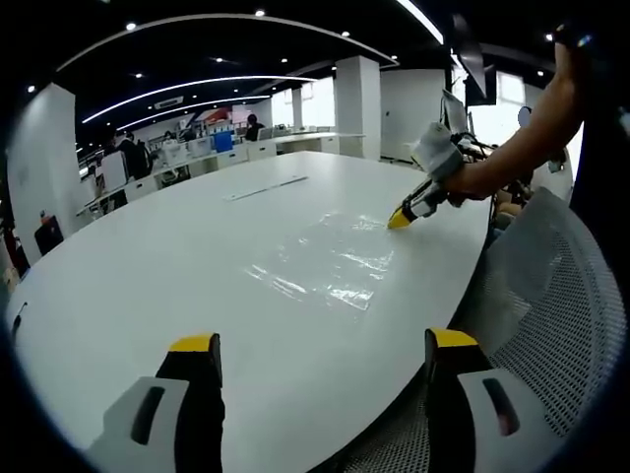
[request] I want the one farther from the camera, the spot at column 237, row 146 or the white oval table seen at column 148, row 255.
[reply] The spot at column 237, row 146.
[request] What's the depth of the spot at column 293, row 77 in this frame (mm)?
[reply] Approximately 5132 mm.
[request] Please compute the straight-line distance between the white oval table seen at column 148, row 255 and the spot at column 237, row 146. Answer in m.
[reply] Approximately 2.813 m.
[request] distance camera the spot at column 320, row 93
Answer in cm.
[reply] Approximately 532.9 cm.
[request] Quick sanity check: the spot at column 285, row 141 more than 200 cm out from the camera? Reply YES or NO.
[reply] YES.
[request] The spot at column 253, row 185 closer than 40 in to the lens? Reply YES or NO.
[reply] YES.
